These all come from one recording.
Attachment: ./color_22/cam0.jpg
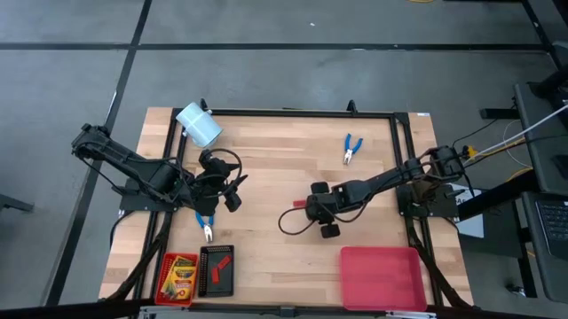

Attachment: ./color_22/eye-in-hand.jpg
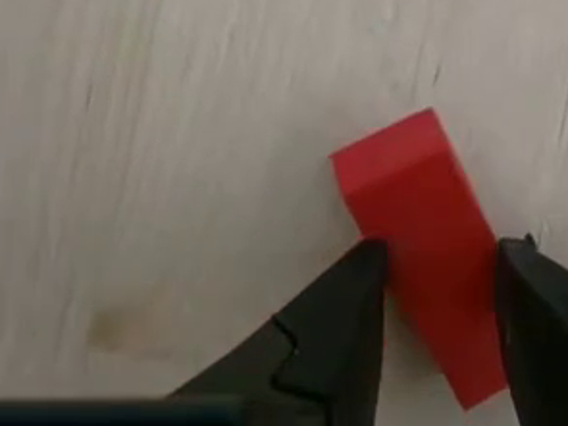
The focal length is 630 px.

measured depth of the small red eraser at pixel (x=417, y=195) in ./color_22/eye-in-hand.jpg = 9.5 cm
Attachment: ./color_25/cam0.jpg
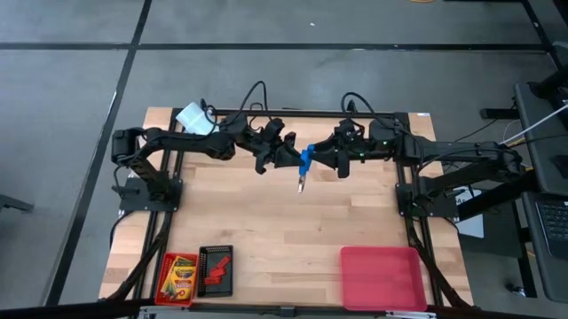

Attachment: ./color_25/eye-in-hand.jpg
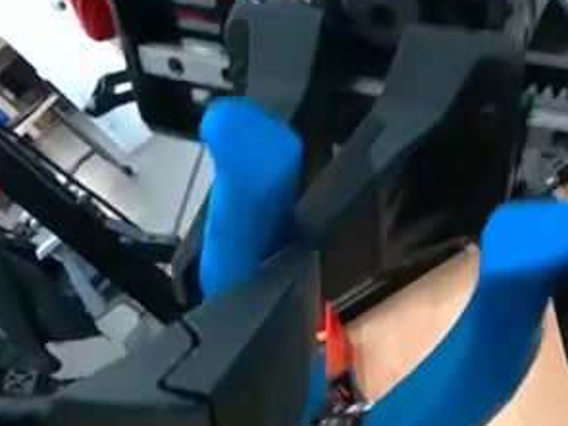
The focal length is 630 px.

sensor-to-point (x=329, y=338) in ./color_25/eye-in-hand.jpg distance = 64.7 cm
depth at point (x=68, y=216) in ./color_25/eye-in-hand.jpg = 67.3 cm
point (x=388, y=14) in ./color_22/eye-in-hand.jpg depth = 10.0 cm
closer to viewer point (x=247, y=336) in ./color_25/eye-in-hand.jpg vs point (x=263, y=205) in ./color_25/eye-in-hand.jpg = point (x=247, y=336) in ./color_25/eye-in-hand.jpg
